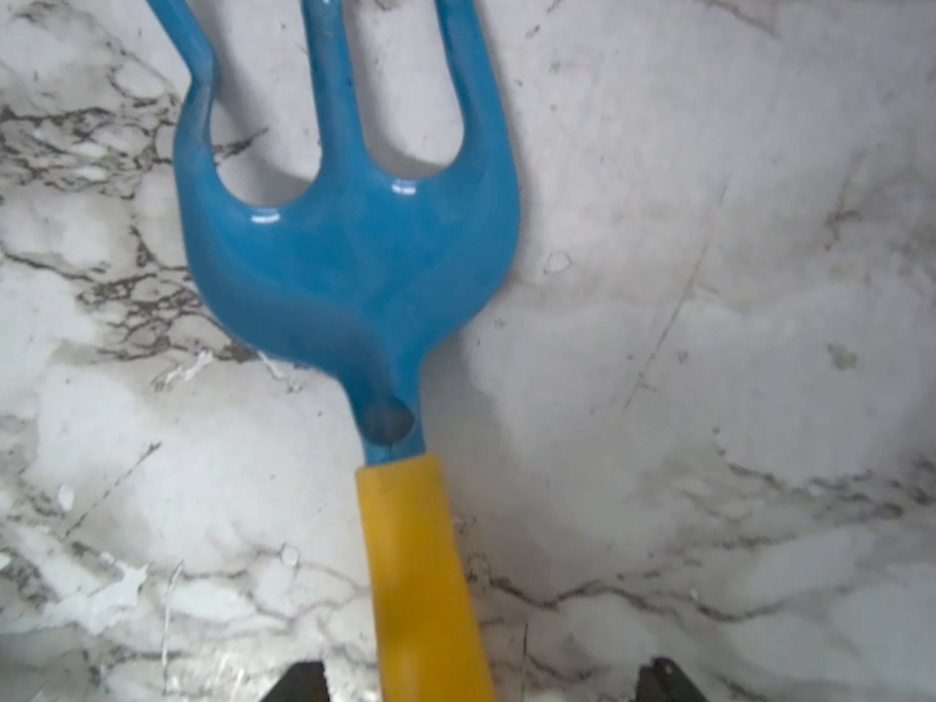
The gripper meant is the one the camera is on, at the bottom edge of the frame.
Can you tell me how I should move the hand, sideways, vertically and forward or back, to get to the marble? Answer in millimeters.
right: 75, up: 35, forward: 36
